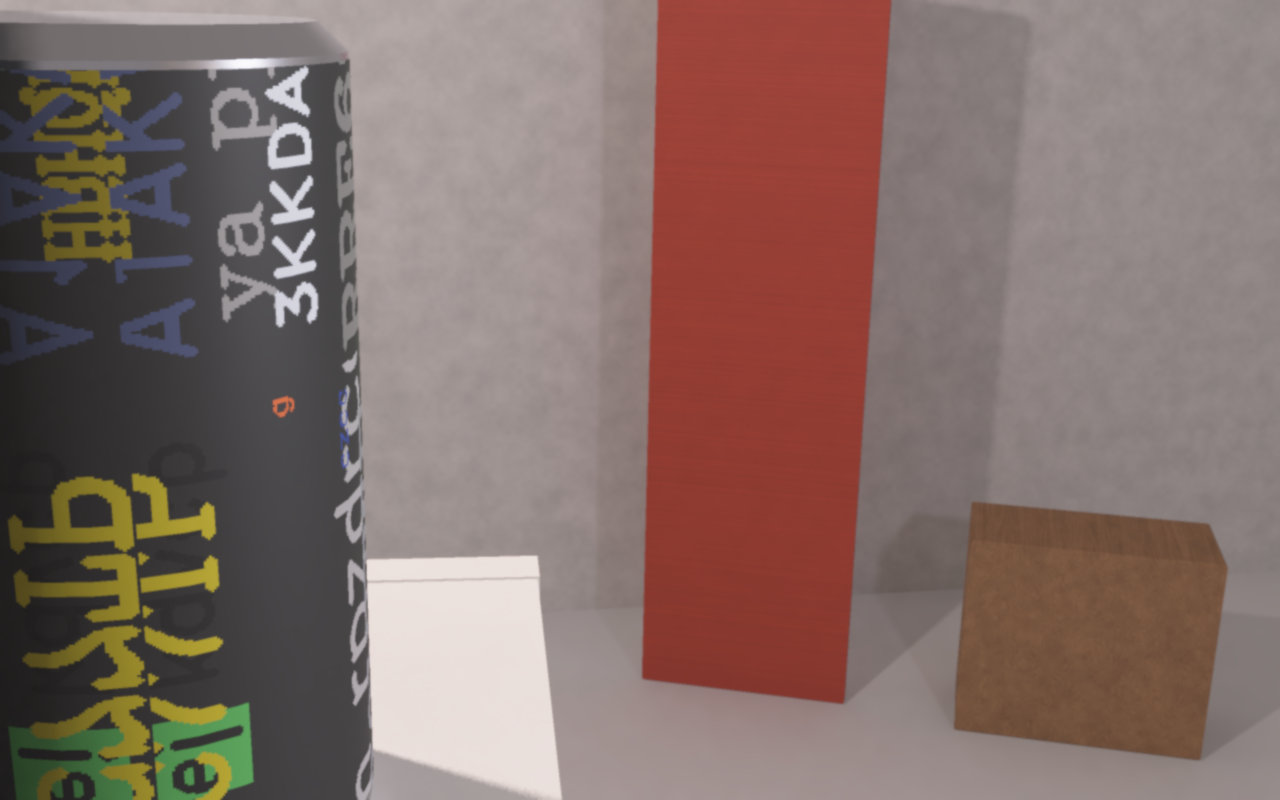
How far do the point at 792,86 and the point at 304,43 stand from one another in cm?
257.9

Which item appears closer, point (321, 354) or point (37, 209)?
point (37, 209)

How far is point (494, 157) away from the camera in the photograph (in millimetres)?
3094

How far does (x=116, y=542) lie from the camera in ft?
0.59

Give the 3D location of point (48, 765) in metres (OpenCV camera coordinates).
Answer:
(-0.077, 0.048, 0.188)

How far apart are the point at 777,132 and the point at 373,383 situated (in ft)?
3.52

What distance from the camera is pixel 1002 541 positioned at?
109.85 inches

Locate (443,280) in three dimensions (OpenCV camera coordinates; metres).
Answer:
(-0.428, -0.260, 3.148)

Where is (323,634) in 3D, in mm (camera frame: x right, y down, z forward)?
(-45, 33, 204)

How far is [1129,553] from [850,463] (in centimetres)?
55.1

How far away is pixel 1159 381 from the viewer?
11.589 feet

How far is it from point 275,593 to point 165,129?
63 mm

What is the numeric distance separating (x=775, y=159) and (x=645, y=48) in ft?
1.72

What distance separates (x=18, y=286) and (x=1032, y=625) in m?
2.81

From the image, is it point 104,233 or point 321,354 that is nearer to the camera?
point 104,233

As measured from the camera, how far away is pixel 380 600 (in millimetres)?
309

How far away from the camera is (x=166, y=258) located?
174 millimetres

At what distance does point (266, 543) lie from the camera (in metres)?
0.19

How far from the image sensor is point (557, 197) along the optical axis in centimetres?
314.2

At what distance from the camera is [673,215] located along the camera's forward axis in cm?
280.2
